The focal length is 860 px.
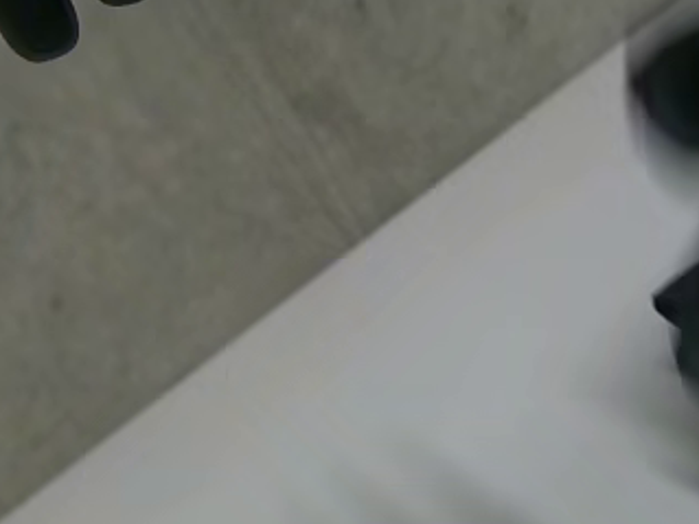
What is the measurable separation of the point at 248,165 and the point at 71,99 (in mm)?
132

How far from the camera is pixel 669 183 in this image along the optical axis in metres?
0.466

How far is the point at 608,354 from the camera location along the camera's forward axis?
37.0 centimetres

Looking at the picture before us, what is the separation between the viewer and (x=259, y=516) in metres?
0.439

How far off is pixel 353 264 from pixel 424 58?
0.579 feet

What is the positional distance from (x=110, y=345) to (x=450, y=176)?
29.1 centimetres

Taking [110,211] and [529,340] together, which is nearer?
[529,340]

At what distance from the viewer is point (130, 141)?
606 millimetres

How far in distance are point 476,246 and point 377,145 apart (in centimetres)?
16.3

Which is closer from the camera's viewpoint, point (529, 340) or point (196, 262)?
point (529, 340)

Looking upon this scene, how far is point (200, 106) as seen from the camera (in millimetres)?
620

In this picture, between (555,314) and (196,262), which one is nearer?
(555,314)

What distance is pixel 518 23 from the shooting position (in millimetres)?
705

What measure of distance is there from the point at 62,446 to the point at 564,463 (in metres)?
0.406

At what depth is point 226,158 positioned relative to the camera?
63.2 centimetres

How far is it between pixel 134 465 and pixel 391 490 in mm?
237

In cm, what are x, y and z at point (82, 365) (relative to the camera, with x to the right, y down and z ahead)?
(-18.8, 7.3, 61.4)

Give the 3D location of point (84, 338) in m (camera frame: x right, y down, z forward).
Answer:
(-0.187, 0.054, 0.612)

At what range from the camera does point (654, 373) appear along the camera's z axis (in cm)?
34.2

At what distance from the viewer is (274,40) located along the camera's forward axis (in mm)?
634

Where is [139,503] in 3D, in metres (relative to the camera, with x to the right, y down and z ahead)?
(-0.125, 0.143, 0.519)
